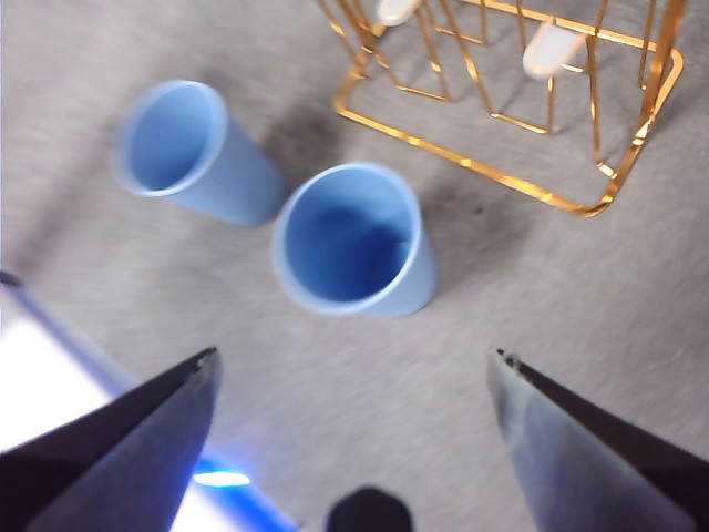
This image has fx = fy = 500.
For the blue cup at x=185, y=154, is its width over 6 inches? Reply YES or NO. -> NO
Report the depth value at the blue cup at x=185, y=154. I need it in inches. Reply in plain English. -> Close to 15.1 inches.
